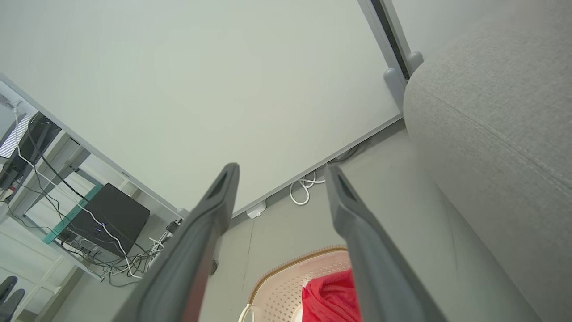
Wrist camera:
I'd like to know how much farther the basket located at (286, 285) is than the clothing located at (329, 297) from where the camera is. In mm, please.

154 mm

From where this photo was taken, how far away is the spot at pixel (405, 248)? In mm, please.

520 mm

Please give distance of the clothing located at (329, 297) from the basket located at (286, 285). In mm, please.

184 mm

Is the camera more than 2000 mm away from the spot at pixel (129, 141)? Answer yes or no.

no

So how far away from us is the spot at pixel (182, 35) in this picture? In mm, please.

587 mm

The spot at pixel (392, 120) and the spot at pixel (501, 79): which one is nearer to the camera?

the spot at pixel (501, 79)

